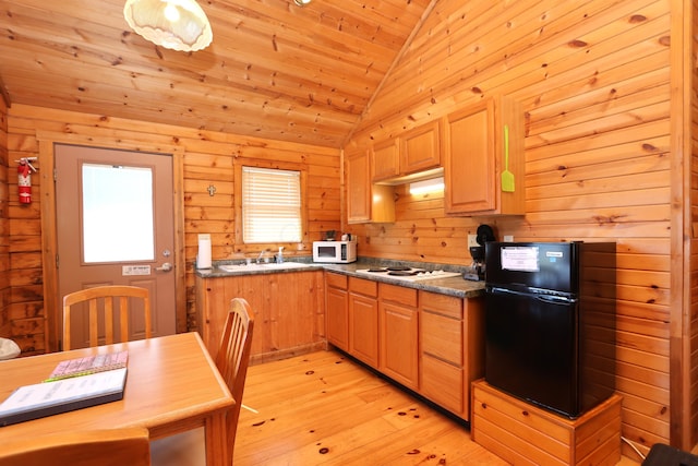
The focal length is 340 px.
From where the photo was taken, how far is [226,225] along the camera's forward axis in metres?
3.73

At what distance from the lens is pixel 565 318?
1.67 metres

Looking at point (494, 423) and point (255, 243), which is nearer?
point (494, 423)

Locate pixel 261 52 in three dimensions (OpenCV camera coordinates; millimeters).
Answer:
(-790, -1620, 3076)

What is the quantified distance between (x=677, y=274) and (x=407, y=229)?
207 cm

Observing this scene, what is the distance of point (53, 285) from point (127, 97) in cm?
175

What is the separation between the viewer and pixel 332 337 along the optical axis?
3.51m

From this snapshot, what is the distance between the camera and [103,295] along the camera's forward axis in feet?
5.87

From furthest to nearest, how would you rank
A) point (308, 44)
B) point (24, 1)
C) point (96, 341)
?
point (308, 44), point (24, 1), point (96, 341)

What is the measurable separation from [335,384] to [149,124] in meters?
2.99

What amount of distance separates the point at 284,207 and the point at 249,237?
1.78 ft

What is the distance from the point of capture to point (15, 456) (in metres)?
0.47

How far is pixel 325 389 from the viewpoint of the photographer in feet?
9.02

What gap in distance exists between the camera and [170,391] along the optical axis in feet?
3.57

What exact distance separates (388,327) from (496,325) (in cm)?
93

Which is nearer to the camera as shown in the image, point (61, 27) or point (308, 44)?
point (61, 27)

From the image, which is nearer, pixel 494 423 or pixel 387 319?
pixel 494 423

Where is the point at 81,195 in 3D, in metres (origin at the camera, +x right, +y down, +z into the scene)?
(-2.39, -0.33, 3.04)

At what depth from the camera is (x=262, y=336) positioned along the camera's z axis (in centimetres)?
330

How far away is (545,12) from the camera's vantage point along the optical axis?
2.27 m

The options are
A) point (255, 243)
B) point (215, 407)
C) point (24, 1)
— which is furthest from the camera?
point (255, 243)

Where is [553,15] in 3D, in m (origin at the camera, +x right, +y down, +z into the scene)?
(1.33, -1.41, 2.23)

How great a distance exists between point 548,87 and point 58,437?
277 cm
